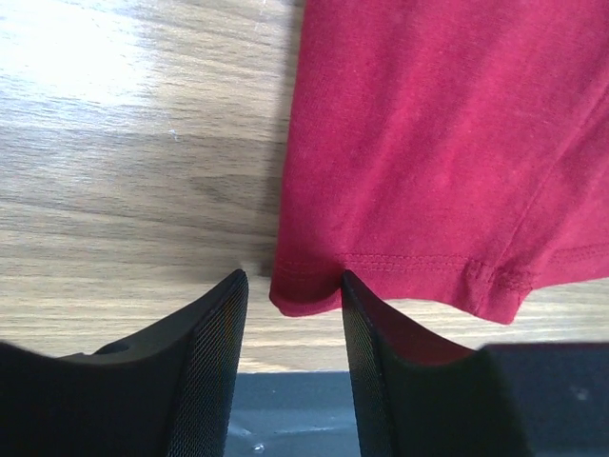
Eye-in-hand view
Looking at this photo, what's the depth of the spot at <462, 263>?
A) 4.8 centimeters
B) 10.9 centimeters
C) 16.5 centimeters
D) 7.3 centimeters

C)

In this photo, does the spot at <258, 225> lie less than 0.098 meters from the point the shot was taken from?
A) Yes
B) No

B)

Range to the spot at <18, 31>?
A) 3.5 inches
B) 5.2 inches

A)

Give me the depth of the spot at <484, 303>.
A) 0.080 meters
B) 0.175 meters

B)

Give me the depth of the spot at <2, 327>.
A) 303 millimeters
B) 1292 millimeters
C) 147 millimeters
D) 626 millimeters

C)

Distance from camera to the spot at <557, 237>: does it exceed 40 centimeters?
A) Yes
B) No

B)

